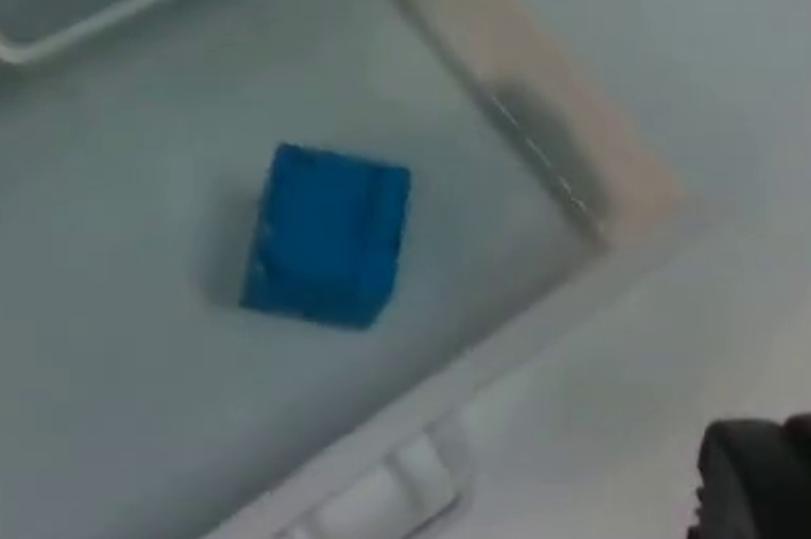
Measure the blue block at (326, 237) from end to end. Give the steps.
Physical size ≈ 4.9 cm
Edge pixels: (259, 224), (398, 252)
Apparent size = sqrt((398 - 259)^2 + (252 - 224)^2) = 142 px
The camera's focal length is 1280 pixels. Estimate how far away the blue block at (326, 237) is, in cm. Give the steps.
Depth = focal length * physical size / apparent size = 1280 * 4.9 / 142 = 44.2 cm
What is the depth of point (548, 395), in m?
0.477
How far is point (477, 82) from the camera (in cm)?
54.7
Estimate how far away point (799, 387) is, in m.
0.482
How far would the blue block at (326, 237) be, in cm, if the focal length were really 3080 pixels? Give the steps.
Depth = focal length * physical size / apparent size = 3080 * 4.9 / 142 = 106.3 cm
